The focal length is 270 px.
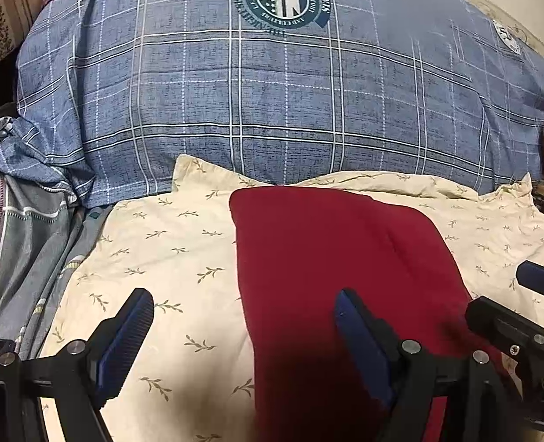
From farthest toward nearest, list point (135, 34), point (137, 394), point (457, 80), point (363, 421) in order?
point (457, 80)
point (135, 34)
point (137, 394)
point (363, 421)

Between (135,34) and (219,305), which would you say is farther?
(135,34)

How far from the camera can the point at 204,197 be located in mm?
352

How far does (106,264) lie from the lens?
24.2 cm

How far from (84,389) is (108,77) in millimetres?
445

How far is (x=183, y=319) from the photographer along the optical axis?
0.198m

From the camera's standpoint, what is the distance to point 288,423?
10.2 cm

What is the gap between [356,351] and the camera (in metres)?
0.089

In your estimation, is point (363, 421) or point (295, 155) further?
point (295, 155)

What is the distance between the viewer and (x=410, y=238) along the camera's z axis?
20.3 centimetres

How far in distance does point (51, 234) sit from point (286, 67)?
41.5 cm

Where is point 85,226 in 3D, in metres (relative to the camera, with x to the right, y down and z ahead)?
(-0.248, 0.008, 0.300)

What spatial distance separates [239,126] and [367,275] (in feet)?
0.913

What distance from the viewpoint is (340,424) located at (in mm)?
97

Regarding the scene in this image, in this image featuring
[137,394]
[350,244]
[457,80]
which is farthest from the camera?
[457,80]

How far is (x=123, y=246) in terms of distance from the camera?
27.0cm

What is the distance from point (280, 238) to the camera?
19.8 centimetres

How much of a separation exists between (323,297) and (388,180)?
0.988 ft

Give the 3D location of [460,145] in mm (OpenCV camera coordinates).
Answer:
(343, -131, 388)

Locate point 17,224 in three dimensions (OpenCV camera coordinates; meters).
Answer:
(-0.330, 0.005, 0.237)

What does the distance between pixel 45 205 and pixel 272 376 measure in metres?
0.387

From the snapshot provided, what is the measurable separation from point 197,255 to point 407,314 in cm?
19.7
